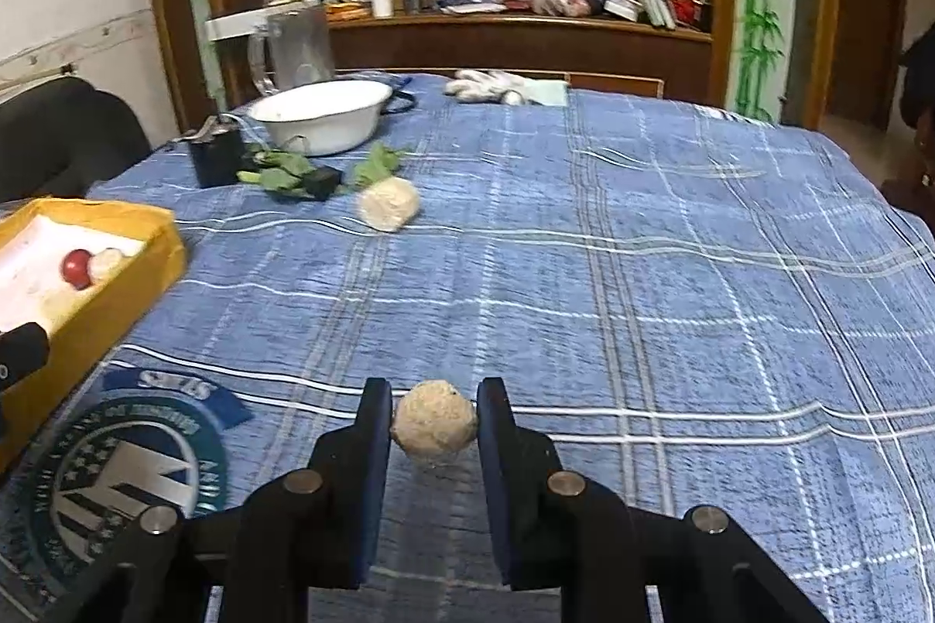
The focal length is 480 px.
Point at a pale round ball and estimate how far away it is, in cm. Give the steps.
Position in the image: (433, 421)
Opposite edges: (405, 451), (460, 395)
Span in the image = √((460 - 405)² + (451 - 395)²) = 78 px
True span ≈ 1.9 cm
Depth = focal length × true span / span in the image = 480 × 1.9 / 78 = 11.7 cm
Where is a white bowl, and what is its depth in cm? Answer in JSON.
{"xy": [330, 118], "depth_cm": 42.9}
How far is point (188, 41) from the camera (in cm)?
123.0
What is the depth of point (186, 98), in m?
1.302
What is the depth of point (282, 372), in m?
0.236
